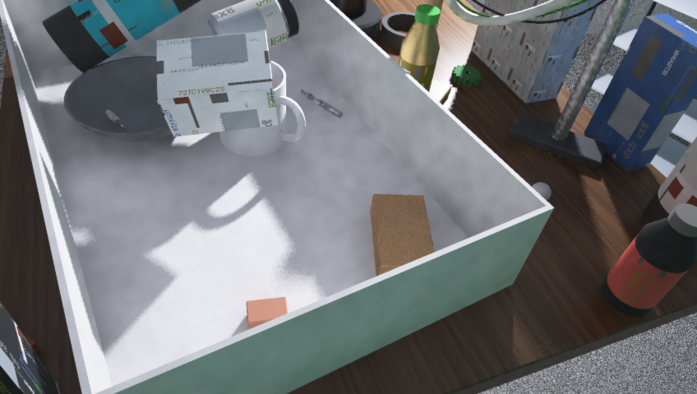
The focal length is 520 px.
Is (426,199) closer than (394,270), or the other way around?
(394,270)

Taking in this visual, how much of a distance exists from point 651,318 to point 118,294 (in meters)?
0.543

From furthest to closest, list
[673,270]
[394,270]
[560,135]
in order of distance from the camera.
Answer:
[560,135], [673,270], [394,270]

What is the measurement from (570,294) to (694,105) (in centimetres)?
196.8

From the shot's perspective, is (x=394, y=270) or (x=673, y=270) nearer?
(x=394, y=270)

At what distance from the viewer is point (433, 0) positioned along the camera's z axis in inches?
27.13

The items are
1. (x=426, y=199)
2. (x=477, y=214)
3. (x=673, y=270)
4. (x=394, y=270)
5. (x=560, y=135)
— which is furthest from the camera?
(x=560, y=135)

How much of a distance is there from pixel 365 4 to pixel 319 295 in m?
0.567

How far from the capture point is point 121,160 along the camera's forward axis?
0.633 metres

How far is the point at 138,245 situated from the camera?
0.545 metres

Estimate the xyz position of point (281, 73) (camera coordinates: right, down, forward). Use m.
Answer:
(-0.083, -0.154, 0.644)

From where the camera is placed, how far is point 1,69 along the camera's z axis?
85.30 inches

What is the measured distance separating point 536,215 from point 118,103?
1.820ft

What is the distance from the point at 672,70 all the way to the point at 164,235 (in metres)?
0.621

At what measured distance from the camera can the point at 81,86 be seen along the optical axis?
2.212 ft

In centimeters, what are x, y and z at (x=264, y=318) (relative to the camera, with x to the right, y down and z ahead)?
(-7.7, 11.0, 47.3)

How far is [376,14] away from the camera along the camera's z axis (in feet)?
2.957

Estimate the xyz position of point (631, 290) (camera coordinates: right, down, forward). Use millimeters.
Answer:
(285, 94, 523)

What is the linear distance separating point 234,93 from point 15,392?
32.8cm

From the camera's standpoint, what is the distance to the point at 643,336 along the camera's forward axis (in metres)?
1.530

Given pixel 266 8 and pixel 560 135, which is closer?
pixel 266 8

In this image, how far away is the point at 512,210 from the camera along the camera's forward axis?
0.517 metres

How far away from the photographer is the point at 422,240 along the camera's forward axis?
54.7cm
